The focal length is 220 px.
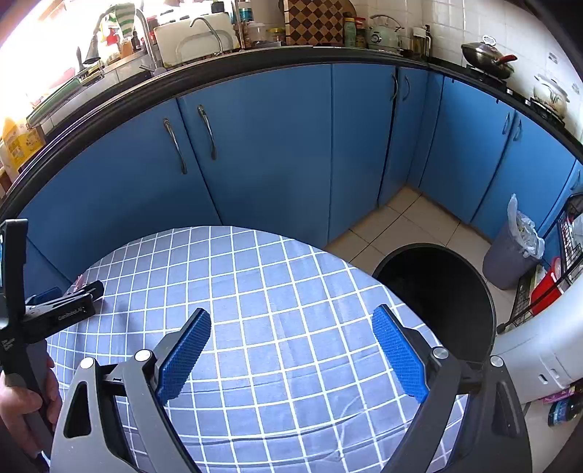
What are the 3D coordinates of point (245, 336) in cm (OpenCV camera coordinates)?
(-3.9, 7.6, 17.8)

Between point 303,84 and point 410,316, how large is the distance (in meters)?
0.489

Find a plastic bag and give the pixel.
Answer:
(532, 241)

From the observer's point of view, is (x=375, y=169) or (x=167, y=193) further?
(x=375, y=169)

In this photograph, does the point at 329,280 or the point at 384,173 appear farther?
the point at 384,173

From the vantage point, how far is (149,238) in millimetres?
260

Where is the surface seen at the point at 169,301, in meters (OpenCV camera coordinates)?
(-0.125, 0.055, 0.202)

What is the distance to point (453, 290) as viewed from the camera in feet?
1.035

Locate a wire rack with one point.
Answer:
(568, 255)

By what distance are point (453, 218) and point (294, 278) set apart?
4.174 feet

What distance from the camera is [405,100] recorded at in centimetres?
65.5

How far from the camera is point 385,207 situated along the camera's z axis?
3.677 feet

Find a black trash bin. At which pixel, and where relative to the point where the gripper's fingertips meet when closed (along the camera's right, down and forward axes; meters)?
(437, 291), offset (0.274, 0.047, 0.222)

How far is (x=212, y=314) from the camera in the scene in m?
0.193

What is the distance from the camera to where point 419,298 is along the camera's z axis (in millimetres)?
401

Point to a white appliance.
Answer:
[539, 349]

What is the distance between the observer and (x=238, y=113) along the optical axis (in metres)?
0.363

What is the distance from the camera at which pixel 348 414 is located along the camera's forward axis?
0.429 feet

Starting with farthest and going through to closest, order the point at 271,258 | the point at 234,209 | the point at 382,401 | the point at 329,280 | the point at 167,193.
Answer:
1. the point at 234,209
2. the point at 167,193
3. the point at 271,258
4. the point at 329,280
5. the point at 382,401

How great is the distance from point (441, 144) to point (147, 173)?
3.984 ft

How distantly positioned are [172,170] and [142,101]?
0.144 meters
